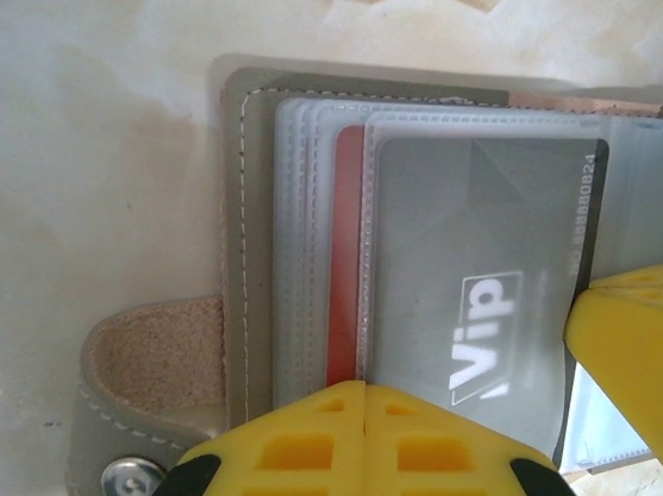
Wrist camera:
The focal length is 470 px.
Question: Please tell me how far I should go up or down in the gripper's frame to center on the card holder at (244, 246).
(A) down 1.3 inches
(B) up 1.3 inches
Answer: (B) up 1.3 inches

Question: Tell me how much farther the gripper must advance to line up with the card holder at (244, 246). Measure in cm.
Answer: 0.8 centimetres

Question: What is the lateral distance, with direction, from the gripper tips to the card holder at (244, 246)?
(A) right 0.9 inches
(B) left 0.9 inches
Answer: (B) left 0.9 inches

